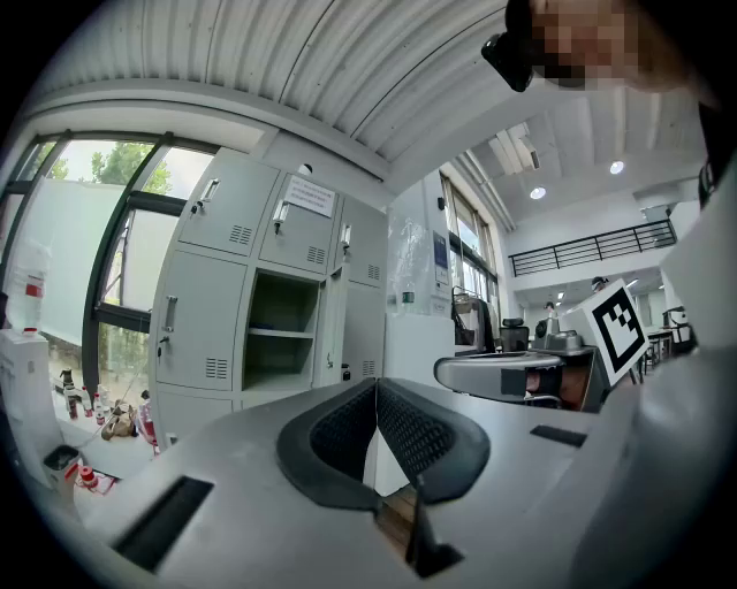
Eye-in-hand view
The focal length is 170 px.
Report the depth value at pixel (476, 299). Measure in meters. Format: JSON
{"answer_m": 2.16}
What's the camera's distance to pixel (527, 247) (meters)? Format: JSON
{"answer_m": 4.74}
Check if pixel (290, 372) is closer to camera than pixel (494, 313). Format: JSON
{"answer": true}
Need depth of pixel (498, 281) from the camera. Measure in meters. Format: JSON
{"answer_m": 4.79}
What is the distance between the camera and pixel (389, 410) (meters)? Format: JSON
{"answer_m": 0.09}
